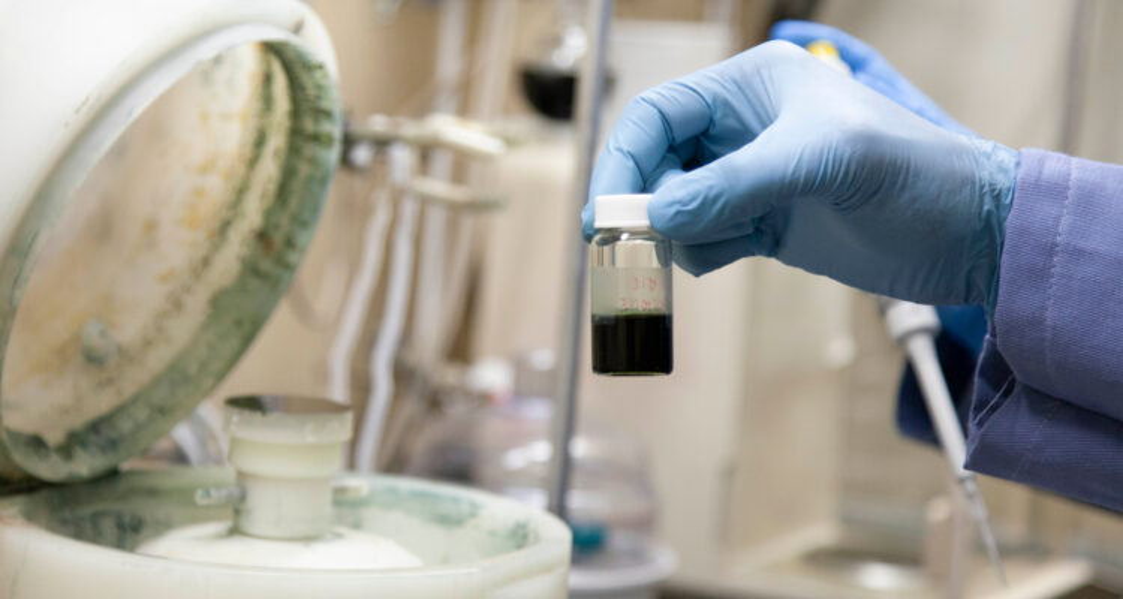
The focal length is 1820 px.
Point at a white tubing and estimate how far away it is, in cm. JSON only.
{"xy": [388, 321], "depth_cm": 105.6}
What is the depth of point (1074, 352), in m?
0.65
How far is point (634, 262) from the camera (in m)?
0.62
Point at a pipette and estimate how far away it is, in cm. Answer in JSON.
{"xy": [929, 372], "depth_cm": 79.4}
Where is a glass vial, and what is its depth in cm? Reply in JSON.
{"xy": [629, 289], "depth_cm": 61.4}
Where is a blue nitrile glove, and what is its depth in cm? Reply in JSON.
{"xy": [810, 177], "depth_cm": 60.8}
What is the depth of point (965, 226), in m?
0.67
